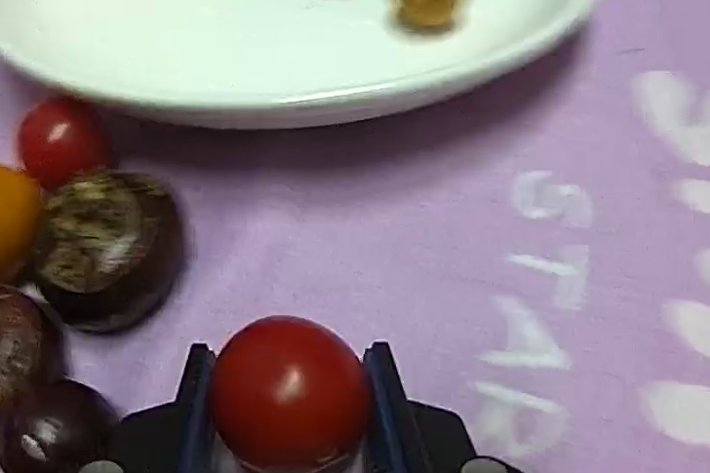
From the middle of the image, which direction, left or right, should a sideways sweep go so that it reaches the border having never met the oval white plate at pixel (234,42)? right
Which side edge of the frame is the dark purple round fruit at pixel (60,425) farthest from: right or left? right
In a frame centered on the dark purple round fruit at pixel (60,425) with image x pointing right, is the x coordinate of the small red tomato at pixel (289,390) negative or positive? positive
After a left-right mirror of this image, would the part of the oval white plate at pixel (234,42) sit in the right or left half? right
